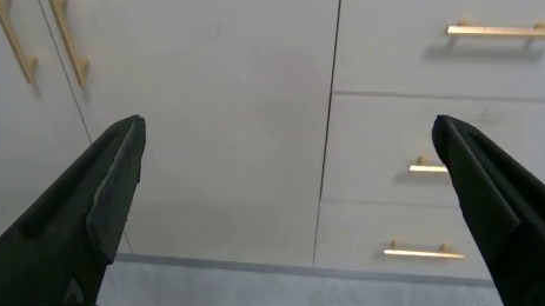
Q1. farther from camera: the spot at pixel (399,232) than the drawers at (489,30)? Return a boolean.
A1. true

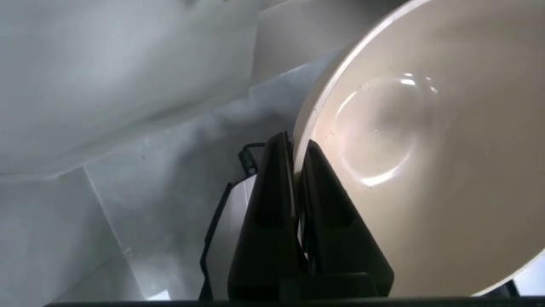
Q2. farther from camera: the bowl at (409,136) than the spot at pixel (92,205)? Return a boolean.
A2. false

